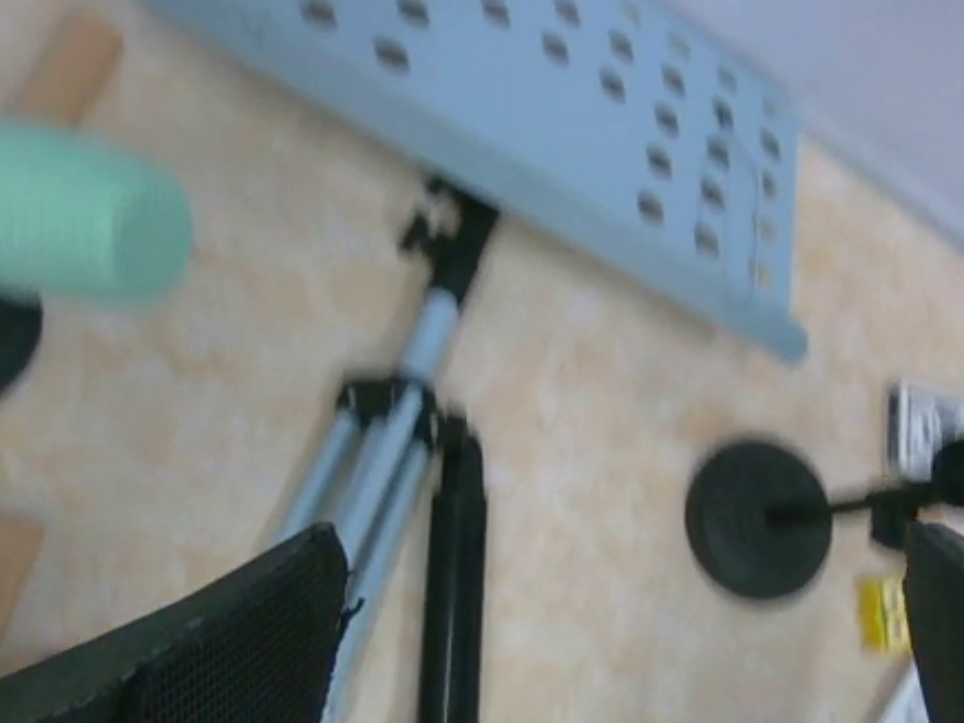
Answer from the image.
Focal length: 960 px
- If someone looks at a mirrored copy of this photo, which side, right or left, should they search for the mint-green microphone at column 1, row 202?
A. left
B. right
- B
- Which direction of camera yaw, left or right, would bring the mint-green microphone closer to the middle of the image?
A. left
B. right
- A
